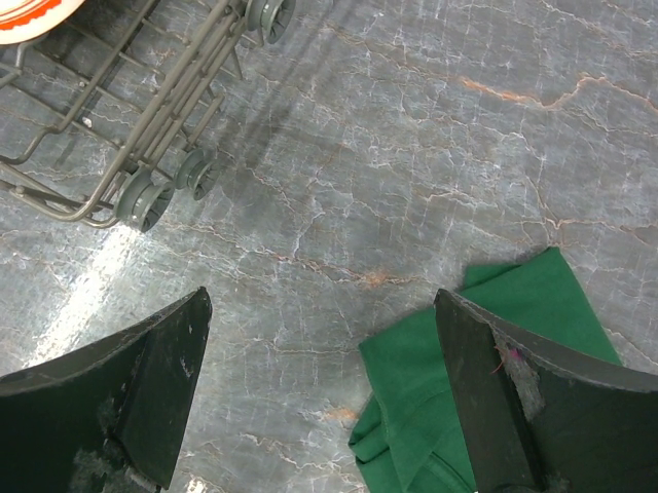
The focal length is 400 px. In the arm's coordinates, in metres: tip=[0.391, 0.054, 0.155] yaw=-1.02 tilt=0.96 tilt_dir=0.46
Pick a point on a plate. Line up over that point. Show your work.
Plate: at (26, 20)
Spot straight below the gripper: (299, 293)
Offset right in the image ≈ -0.160 m
Offset up in the image ≈ 0.159 m
Image right, in the arm's axes = (cos(yaw), sin(yaw)) = (cos(-1.02), sin(-1.02)) = (0.523, -0.852)
Image up, in the arm's axes = (-sin(yaw), cos(yaw)) = (0.852, 0.523)
Move = offset right * image right + offset up * image up = -0.160 * (0.523, -0.852) + 0.159 * (0.852, 0.523) = (0.052, 0.219) m
New position = tip + move = (0.391, 0.054) + (0.052, 0.219) = (0.443, 0.273) m
Distance to move = sqrt(0.052^2 + 0.219^2) = 0.225 m
Lined up before moving (within 0.02 m)? 0.225 >= 0.02, so no
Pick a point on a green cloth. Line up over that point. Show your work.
Green cloth: at (407, 444)
Spot straight below the gripper: (299, 293)
Offset right in the image ≈ 0.067 m
Offset up in the image ≈ -0.096 m
Image right, in the arm's axes = (cos(yaw), sin(yaw)) = (cos(-1.02), sin(-1.02)) = (0.523, -0.852)
Image up, in the arm's axes = (-sin(yaw), cos(yaw)) = (0.852, 0.523)
Move = offset right * image right + offset up * image up = 0.067 * (0.523, -0.852) + (-0.096) * (0.852, 0.523) = (-0.047, -0.107) m
New position = tip + move = (0.391, 0.054) + (-0.047, -0.107) = (0.344, -0.053) m
Distance to move = sqrt((-0.047)^2 + (-0.107)^2) = 0.117 m
Lined up before moving (within 0.02 m)? 0.117 >= 0.02, so no
